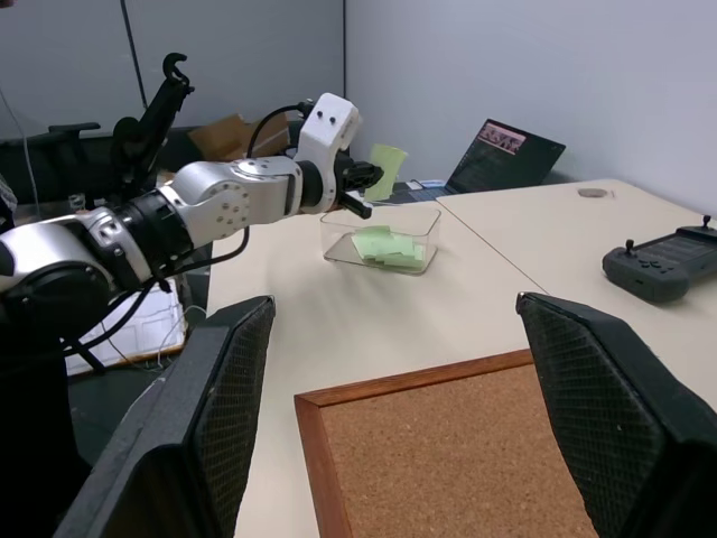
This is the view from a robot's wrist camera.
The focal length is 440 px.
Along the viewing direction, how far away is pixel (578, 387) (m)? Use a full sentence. In this image, the depth of pixel (578, 387) is roughly 0.077 m.
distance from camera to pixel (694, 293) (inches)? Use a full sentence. The estimated depth of pixel (694, 293) from the camera is 19.3 in.
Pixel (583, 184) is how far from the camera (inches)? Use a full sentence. In this image, the depth of pixel (583, 184) is roughly 32.1 in.
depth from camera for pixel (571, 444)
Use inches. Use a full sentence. From the lens, pixel (571, 444) is about 3.2 in away.
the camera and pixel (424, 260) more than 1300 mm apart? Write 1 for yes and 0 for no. 0
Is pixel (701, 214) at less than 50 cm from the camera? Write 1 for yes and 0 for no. 0
